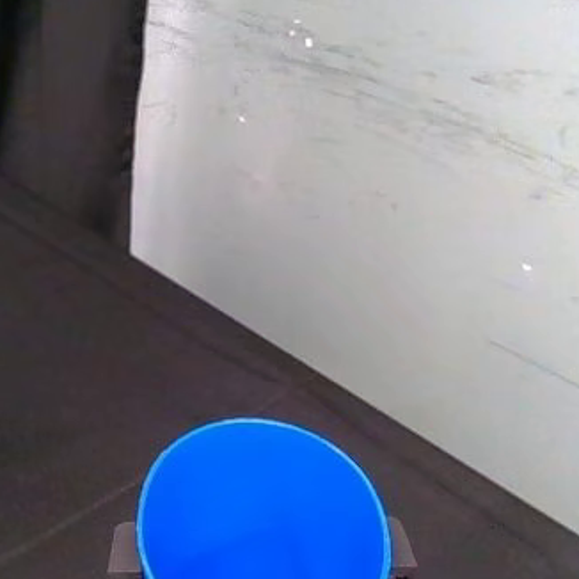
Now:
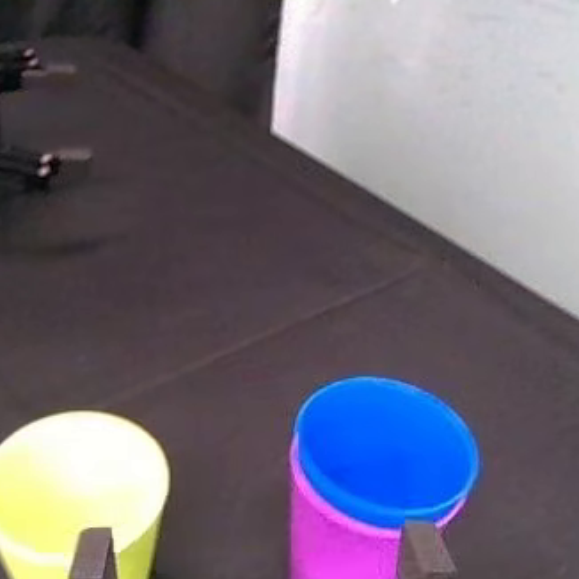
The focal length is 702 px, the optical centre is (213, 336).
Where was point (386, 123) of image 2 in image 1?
[241, 232]
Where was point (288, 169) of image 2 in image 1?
[146, 295]
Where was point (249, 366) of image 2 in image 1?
[112, 526]
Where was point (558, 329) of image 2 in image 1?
[411, 455]
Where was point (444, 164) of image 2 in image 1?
[298, 272]
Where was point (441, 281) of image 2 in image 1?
[300, 411]
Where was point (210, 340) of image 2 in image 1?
[70, 498]
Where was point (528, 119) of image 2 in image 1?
[370, 234]
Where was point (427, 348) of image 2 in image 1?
hidden
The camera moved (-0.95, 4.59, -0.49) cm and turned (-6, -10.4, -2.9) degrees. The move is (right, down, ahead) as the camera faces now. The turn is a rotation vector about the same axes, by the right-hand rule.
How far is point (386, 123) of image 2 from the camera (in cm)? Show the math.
In image 1: (241, 232)
Lens distortion: small
With the camera's turn undone = (241, 232) rotated by (6, 10.4, 2.9) degrees = (381, 157)
Disparity in y = 157 - 123 = 34 px
Pixels from centre = 157 - 336 = -179 px
Depth = (focal length · move down - pixels from centre · move ahead) / disparity = (702 · 4.59 - (-179) · (-0.49)) / 34 = (3222.18 - 87.71) / 34 = 3134.47 / 34 = 92.2 cm
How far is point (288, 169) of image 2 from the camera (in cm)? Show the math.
In image 1: (146, 295)
Lens distortion: small
With the camera's turn undone = (146, 295) rotated by (6, 10.4, 2.9) degrees = (278, 220)
Disparity in y = 220 - 169 = 51 px
Pixels from centre = 220 - 336 = -116 px
Depth = (focal length · move down - pixels from centre · move ahead) / disparity = (702 · 4.59 - (-116) · (-0.49)) / 51 = (3222.18 - 56.84) / 51 = 3165.34 / 51 = 62.1 cm
